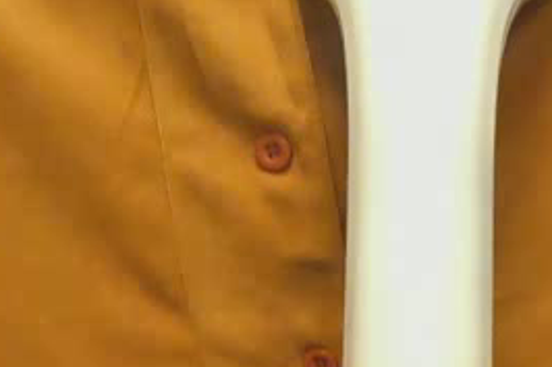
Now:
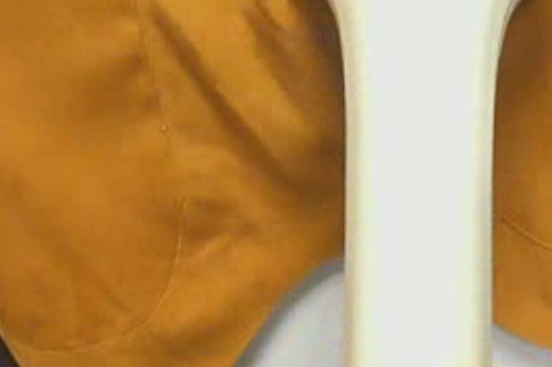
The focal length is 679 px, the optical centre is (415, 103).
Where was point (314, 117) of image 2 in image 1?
out of view
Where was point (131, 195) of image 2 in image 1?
out of view
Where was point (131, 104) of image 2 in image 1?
out of view
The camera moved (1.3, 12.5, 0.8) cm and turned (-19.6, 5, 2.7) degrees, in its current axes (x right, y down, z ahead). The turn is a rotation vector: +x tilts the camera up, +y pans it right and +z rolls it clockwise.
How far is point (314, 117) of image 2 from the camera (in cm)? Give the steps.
Same point in image 1: out of view, so can't triangulate
Depth by eye: about 28.3 cm
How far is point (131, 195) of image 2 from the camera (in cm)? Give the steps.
Same point in image 1: out of view, so can't triangulate
Depth by eye: about 27.7 cm
